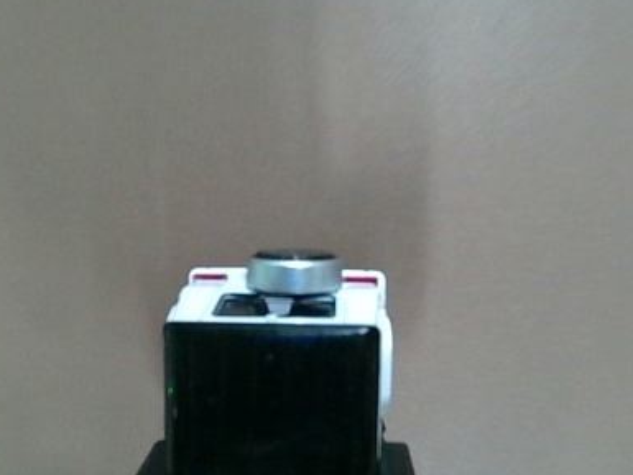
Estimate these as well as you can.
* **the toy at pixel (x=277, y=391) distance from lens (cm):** 13
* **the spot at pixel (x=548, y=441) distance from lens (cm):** 20
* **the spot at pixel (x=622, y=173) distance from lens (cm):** 20
